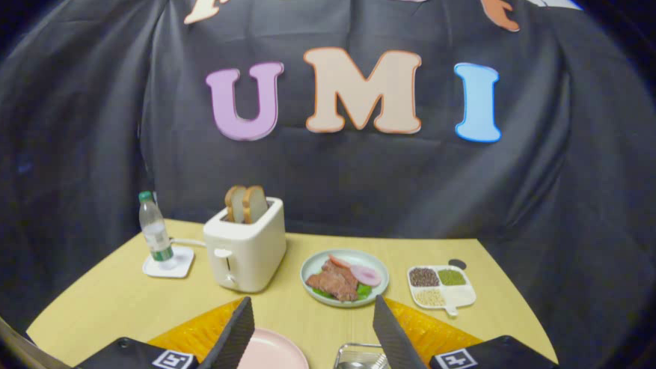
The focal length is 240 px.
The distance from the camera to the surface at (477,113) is 23.9 in.
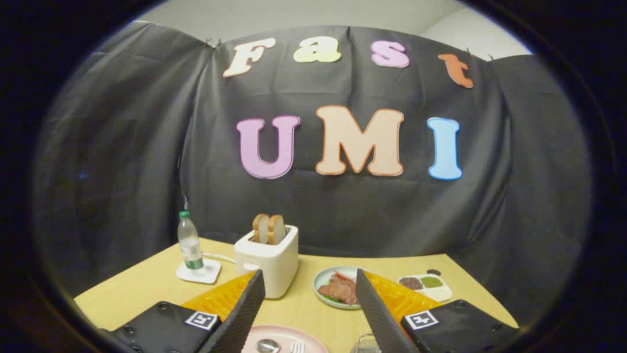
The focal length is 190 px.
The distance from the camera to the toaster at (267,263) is 14.9 in.
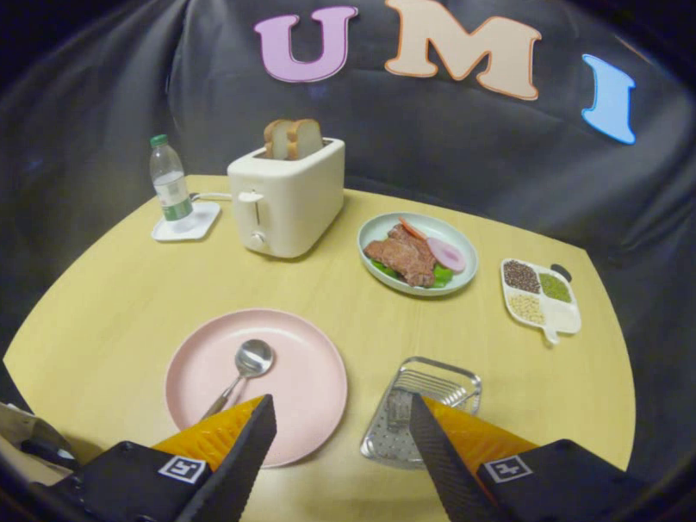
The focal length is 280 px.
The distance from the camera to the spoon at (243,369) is 11.3 in.
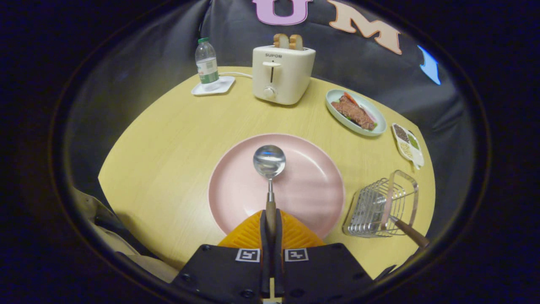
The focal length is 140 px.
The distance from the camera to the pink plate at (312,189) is 8.8 in.
